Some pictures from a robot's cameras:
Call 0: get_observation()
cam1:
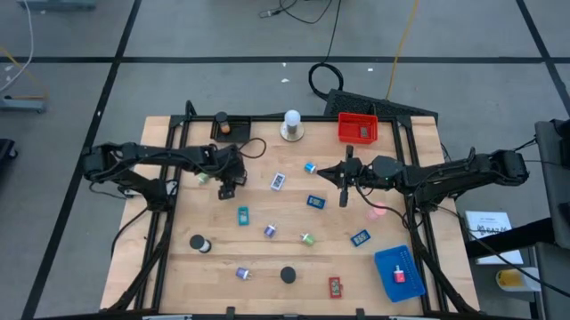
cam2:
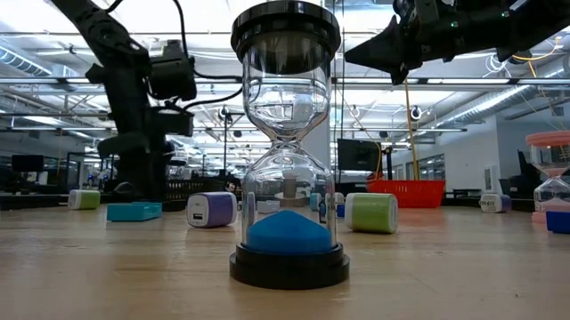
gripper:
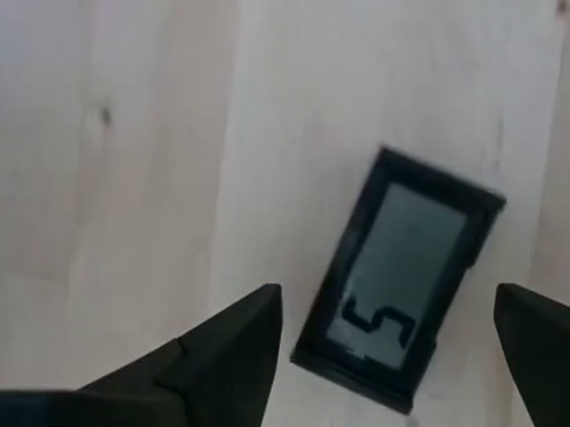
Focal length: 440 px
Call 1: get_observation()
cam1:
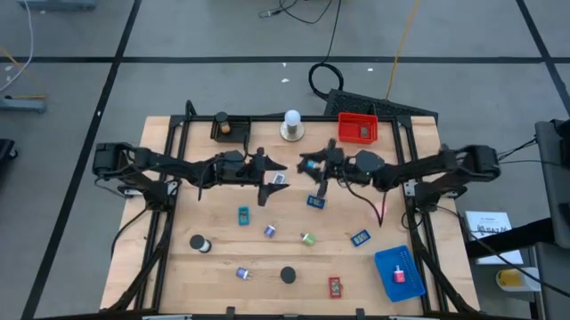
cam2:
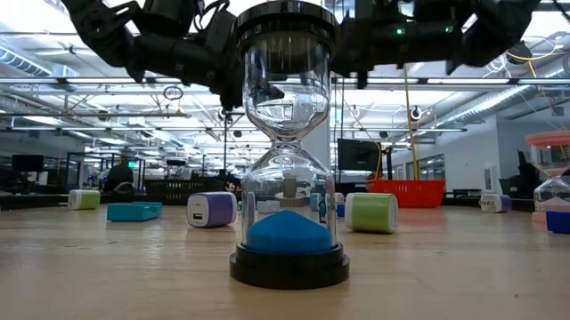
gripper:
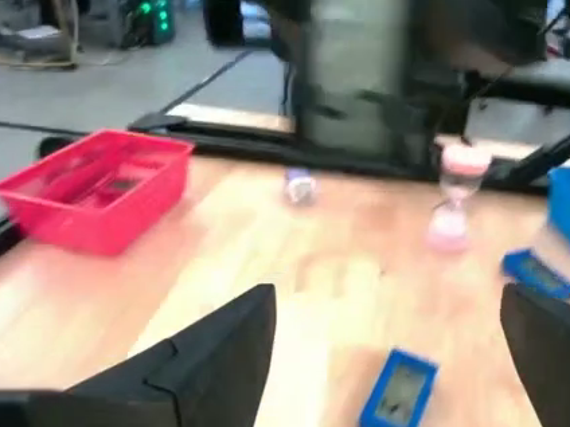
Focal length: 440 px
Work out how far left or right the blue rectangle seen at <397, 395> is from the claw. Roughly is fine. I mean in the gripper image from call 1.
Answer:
right by 2 cm
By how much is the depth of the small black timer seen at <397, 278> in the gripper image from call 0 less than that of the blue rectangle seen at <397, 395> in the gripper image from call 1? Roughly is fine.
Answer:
17 cm
